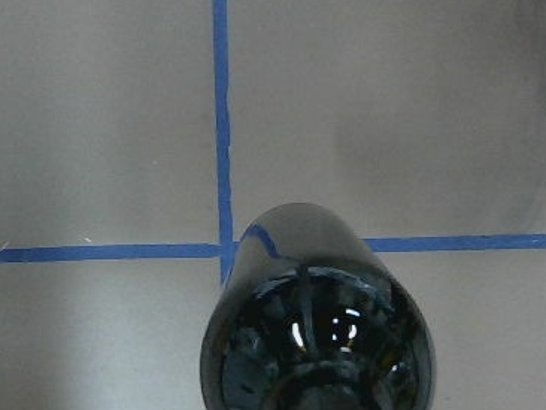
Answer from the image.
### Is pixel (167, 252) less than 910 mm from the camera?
Yep

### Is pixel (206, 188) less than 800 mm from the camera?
Yep

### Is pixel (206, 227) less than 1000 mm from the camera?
Yep

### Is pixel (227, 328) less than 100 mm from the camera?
Nope

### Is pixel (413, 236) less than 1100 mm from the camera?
Yep

